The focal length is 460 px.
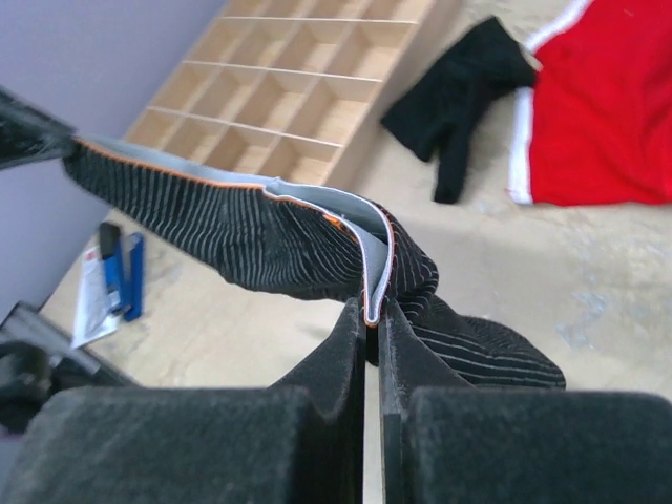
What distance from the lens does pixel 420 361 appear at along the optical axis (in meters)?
0.089

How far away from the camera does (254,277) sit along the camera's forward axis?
22.2 centimetres

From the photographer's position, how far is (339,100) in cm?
67.9

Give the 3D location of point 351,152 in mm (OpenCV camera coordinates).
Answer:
(20, -125, 580)

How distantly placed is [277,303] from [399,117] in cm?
28.6

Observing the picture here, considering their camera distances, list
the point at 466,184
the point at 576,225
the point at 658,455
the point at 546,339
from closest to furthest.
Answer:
1. the point at 658,455
2. the point at 546,339
3. the point at 576,225
4. the point at 466,184

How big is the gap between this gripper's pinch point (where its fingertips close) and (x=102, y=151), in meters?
0.212

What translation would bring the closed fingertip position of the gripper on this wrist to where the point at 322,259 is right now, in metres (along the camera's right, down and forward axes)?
(-0.017, -0.014, 0.040)

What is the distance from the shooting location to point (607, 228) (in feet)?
1.399

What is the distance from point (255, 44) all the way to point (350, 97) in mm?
251

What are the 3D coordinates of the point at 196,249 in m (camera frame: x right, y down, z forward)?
(-0.071, -0.001, 0.243)

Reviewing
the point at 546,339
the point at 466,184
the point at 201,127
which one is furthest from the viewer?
the point at 201,127

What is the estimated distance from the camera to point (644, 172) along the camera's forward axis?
415 mm

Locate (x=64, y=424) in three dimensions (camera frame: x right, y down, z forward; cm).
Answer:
(-2.0, 1.3, 3.5)

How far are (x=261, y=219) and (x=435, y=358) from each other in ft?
0.424

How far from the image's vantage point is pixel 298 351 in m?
0.524

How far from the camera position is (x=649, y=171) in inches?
16.25

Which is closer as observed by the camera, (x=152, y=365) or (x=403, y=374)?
(x=403, y=374)

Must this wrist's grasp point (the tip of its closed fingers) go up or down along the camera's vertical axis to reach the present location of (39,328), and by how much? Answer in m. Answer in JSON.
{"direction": "down", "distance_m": 0.101}

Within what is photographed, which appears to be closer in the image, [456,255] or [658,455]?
[658,455]

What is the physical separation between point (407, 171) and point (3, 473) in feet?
2.185

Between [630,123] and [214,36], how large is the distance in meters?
0.718

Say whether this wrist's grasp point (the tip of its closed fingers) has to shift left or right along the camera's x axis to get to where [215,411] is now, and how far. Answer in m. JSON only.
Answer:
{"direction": "left", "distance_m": 0.021}

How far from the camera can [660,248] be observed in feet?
1.299

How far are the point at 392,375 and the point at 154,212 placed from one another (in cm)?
20.9

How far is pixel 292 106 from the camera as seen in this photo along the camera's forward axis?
72.3cm

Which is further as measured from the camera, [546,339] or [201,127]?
[201,127]
